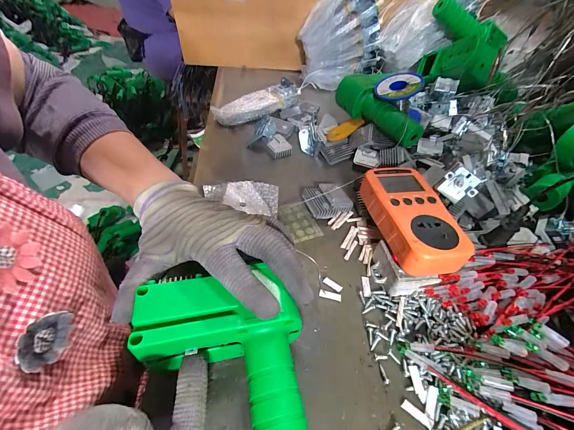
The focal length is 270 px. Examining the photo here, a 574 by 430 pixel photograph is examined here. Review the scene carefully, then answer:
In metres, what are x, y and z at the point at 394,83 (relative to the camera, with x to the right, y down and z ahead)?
(0.159, -0.196, 0.398)

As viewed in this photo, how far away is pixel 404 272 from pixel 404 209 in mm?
62

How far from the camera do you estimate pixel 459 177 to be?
28.5 cm

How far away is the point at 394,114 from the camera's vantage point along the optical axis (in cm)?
37.3

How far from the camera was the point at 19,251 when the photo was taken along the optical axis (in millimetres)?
162

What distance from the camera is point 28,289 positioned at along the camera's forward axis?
164 millimetres

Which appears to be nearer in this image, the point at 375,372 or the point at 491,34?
the point at 375,372

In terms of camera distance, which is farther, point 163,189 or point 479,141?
point 479,141

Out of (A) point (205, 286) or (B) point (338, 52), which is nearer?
(A) point (205, 286)

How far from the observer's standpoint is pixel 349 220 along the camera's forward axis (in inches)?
13.37

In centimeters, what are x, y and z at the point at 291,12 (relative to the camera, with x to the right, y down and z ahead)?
(1.2, -49.5, 65.5)

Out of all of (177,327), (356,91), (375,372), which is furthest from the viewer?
(356,91)

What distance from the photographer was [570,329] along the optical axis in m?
0.27

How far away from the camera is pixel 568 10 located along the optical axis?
33.8 centimetres

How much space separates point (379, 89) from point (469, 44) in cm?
16.8

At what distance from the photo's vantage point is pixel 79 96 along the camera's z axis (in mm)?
291

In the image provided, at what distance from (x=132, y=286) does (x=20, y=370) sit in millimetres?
69

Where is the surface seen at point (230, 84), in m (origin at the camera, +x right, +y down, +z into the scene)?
(-0.125, -0.290, 0.593)

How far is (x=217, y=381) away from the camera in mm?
212

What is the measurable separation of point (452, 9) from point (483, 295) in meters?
0.49

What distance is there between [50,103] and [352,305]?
0.36 m

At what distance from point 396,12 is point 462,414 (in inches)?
27.09

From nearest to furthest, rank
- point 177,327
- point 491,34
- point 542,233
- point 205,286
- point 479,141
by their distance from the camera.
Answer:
point 177,327
point 205,286
point 542,233
point 479,141
point 491,34
